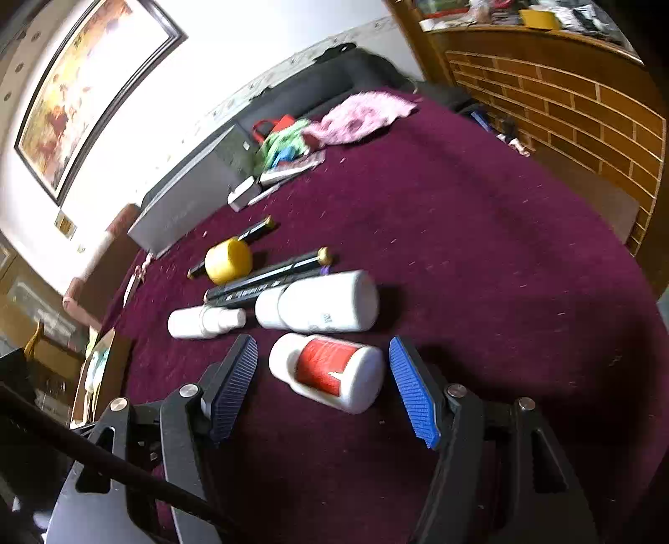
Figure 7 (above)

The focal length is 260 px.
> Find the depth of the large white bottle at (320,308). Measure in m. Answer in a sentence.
The depth is 0.139m.
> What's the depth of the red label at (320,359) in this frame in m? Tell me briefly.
0.115m or so.
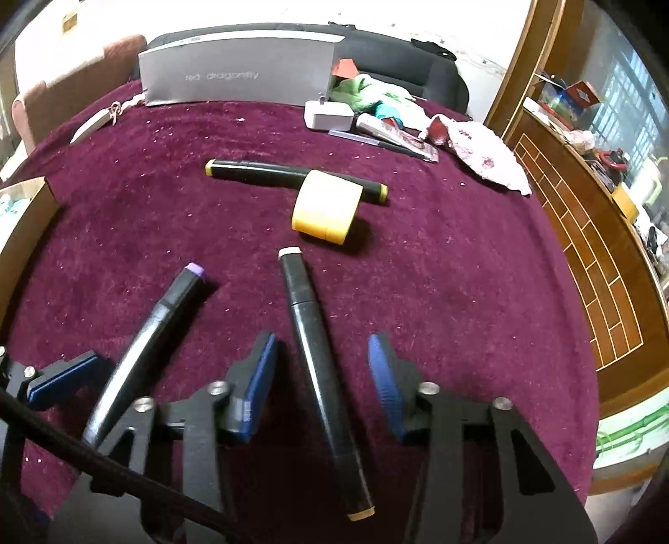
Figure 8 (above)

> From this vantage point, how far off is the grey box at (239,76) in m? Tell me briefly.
0.238m from the camera.
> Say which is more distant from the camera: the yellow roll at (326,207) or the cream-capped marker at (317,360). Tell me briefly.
Probably the yellow roll.
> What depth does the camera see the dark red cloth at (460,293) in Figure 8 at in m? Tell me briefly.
Roughly 0.158m.
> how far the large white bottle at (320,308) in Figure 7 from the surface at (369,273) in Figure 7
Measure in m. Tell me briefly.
Close to 0.052m.
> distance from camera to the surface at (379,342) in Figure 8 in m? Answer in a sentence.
I'd say 0.108m.
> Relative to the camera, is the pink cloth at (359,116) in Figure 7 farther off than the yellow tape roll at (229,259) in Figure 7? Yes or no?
yes
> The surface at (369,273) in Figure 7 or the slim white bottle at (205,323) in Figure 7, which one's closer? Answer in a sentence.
The surface at (369,273) in Figure 7 sits closer.
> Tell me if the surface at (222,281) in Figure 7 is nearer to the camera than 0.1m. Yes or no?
no
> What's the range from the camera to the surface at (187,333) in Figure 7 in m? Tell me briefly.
Estimated at 0.216m.
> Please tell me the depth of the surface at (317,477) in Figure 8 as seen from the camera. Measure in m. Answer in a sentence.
It's 0.090m away.
